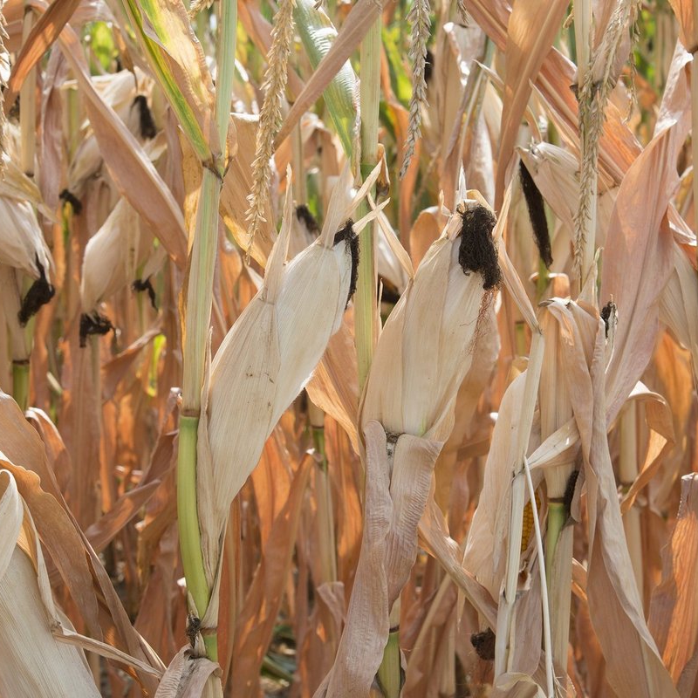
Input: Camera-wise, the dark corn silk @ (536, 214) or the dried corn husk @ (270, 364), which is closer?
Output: dried corn husk
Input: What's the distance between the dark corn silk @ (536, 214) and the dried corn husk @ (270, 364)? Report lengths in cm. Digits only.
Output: 29.9
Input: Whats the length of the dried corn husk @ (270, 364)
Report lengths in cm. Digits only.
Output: 28.3
